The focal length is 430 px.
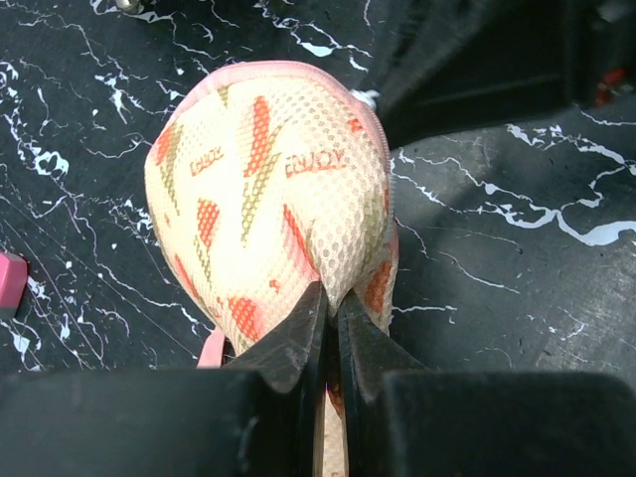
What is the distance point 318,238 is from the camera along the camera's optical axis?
12.5 cm

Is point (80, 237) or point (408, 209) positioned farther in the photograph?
point (80, 237)

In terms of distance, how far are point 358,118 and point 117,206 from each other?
29.0 cm

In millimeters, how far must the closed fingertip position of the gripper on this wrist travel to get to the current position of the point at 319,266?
27

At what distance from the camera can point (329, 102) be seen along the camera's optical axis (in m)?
0.14

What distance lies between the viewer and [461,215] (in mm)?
272

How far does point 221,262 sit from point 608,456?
145 mm

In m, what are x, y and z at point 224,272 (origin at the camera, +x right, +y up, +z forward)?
(-0.035, -0.013, 0.162)

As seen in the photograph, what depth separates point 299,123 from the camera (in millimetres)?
138

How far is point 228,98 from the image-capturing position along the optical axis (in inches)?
6.45

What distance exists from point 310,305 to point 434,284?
0.17 meters

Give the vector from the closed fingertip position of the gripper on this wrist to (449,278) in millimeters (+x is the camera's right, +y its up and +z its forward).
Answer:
(78, -5, 119)

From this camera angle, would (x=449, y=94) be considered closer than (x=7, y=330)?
Yes

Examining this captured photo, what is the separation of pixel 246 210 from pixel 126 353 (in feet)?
0.80

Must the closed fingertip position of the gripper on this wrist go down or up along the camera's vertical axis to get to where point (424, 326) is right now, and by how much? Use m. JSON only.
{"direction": "down", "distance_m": 0.036}

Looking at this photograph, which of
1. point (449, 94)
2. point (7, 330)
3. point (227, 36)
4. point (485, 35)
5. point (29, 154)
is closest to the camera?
point (485, 35)

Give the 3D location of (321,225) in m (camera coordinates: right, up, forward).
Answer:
(0.001, 0.004, 0.126)

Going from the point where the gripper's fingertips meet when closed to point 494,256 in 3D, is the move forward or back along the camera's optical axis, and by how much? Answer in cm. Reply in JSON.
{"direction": "forward", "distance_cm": 11.3}

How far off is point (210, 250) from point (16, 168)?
349 millimetres

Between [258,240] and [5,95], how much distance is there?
42.2 cm

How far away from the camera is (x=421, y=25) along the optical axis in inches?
5.15

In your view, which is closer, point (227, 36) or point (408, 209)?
point (408, 209)

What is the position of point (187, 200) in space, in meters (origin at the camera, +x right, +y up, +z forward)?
(-0.051, 0.015, 0.173)

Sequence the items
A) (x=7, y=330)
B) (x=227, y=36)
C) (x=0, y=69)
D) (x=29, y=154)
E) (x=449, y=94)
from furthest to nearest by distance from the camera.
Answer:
(x=0, y=69), (x=29, y=154), (x=7, y=330), (x=227, y=36), (x=449, y=94)

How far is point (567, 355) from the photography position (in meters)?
0.24

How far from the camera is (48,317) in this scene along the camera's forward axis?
0.37 metres

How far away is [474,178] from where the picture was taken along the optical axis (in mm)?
273
